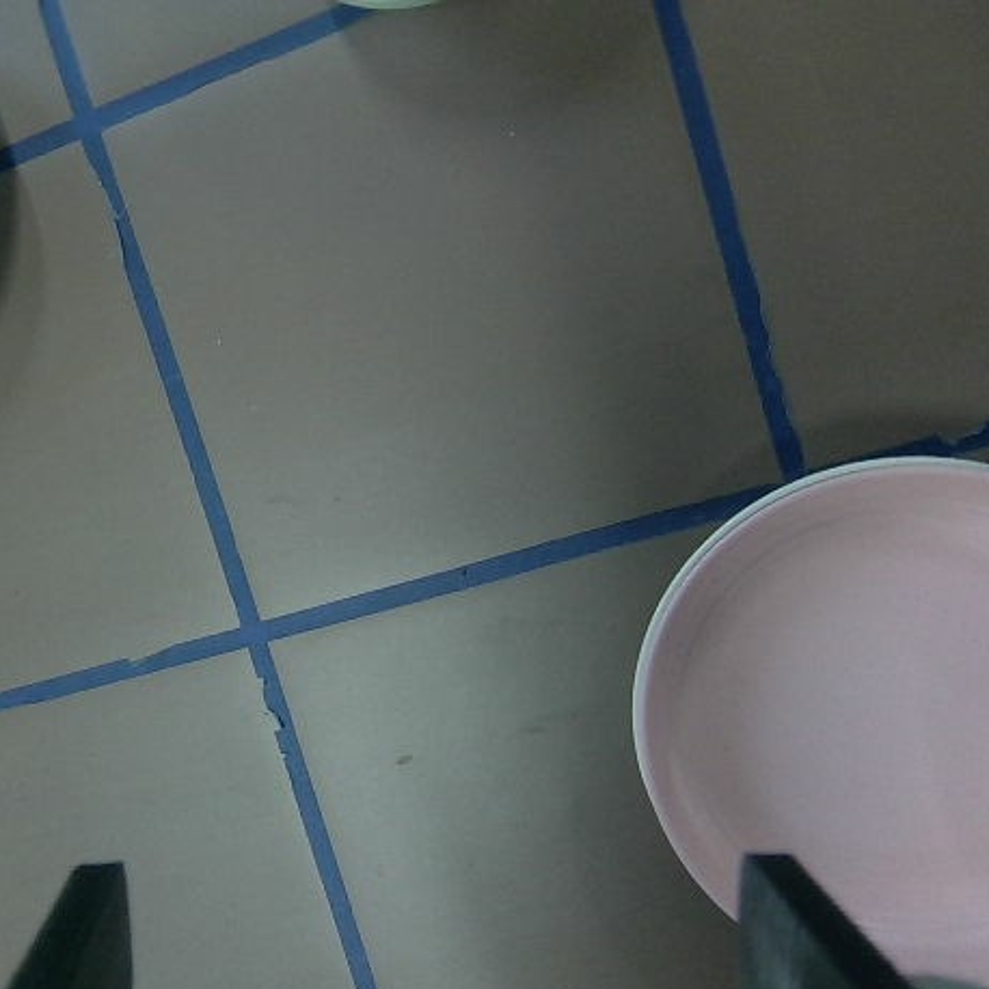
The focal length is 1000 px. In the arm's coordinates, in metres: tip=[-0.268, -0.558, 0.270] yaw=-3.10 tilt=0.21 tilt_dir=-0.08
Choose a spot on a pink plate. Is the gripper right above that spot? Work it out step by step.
Pink plate: pixel (862, 715)
Going straight down, the gripper lands at: (517, 596)
Gap right in the image ≈ 0.138 m
Gap up in the image ≈ -0.046 m
Image right, in the arm's axes = (cos(yaw), sin(yaw)) = (cos(-3.10), sin(-3.10)) = (-0.999, -0.042)
Image up, in the arm's axes = (-sin(yaw), cos(yaw)) = (0.042, -0.999)
Move = gap right × image right + gap up × image up = 0.138 × (-0.999, -0.042) + (-0.046) × (0.042, -0.999) = (-0.140, 0.040) m
Target = tip + move = (-0.268, -0.558) + (-0.140, 0.040) = (-0.408, -0.518) m
Distance to move = √((-0.140)² + 0.040²) = 0.146 m
Lined up (within 0.02 m)? 0.146 ≥ 0.02, so no
